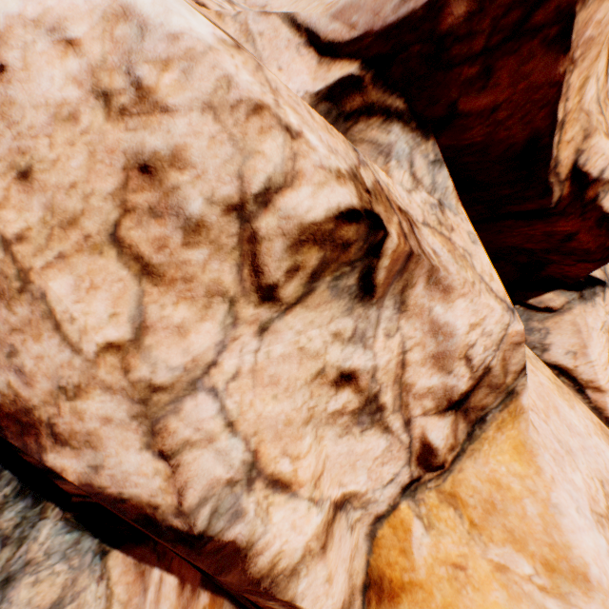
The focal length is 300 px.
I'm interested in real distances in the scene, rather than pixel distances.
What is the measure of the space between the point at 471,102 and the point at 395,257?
325 cm

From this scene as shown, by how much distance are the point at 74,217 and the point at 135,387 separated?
2052mm

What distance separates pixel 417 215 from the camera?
204 inches

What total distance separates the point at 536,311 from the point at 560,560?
6.44 m

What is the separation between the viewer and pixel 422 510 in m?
5.69

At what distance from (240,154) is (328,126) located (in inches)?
62.5

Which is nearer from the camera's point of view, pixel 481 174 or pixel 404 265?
pixel 404 265

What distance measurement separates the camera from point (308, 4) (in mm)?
6059

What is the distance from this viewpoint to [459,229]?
5.53 meters

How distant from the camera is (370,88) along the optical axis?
4.95 meters

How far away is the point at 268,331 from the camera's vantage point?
400cm

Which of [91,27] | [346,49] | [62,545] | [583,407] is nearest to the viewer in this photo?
[91,27]

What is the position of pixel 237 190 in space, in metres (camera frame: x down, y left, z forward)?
(-1.27, 0.75, 3.41)

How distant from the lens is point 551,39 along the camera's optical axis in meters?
4.26

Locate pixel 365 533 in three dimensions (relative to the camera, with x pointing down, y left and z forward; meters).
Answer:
(4.26, -1.14, 5.67)

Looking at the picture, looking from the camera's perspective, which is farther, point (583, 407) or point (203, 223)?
point (583, 407)

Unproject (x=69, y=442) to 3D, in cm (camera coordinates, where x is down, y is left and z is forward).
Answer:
(181, 308, 400)

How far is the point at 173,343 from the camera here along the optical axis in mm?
3652

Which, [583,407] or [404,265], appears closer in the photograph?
[404,265]

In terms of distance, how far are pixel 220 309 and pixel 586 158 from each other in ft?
24.9

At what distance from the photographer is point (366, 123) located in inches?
201

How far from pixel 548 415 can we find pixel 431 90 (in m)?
6.82

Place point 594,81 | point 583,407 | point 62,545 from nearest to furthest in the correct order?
point 594,81 < point 583,407 < point 62,545
